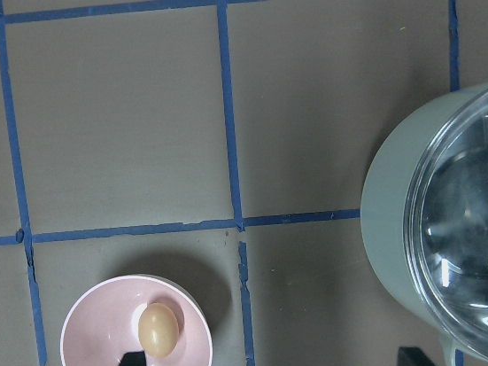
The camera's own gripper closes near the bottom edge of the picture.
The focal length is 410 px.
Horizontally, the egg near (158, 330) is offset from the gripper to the left.
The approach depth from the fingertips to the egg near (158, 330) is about 10.4 in.
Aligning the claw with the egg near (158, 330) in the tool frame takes 3.7 in left and 3.7 in down.
